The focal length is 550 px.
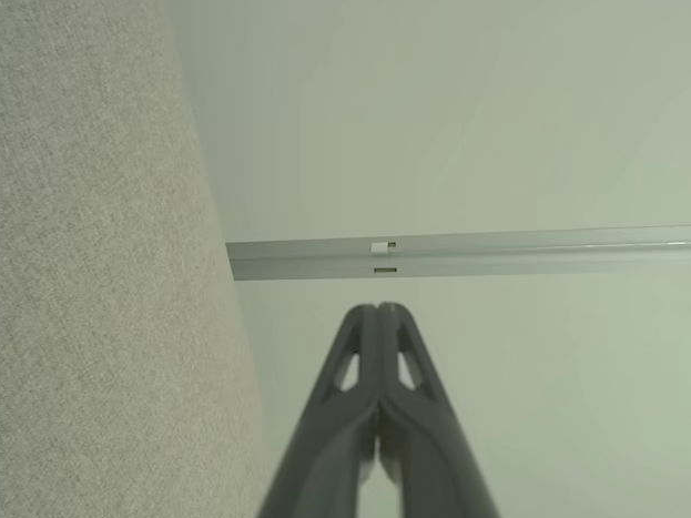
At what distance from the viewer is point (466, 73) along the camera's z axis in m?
0.647

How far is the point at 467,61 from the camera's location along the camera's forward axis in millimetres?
642

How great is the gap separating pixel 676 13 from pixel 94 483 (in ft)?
2.356

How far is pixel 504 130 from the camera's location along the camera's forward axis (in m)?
0.676

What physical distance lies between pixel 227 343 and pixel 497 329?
0.520 m

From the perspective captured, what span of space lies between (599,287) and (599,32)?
1.161 ft

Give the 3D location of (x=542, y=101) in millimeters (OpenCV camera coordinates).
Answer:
(245, -195, 655)

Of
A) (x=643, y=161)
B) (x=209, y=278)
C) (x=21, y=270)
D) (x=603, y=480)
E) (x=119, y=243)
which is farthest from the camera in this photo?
(x=603, y=480)

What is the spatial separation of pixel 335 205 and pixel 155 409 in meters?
0.486

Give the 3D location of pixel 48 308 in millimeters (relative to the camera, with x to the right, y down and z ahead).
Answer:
(-122, 20, 223)

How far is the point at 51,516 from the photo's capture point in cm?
21.4

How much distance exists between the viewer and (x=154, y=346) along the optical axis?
0.307m

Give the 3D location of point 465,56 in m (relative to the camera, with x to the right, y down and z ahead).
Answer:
(0.145, -0.241, 0.638)

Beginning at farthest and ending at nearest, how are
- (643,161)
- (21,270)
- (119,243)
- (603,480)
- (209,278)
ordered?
1. (603,480)
2. (643,161)
3. (209,278)
4. (119,243)
5. (21,270)

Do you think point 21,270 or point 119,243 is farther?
point 119,243

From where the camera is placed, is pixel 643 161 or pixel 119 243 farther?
pixel 643 161

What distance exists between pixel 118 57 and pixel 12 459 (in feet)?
0.678

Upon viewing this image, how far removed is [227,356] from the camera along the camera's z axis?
1.408ft

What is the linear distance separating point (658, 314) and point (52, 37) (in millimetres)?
840

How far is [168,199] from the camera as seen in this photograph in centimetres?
34.0

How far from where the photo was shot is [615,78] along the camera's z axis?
0.636m

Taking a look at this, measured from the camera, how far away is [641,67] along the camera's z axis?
62.9cm

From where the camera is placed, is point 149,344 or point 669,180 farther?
point 669,180
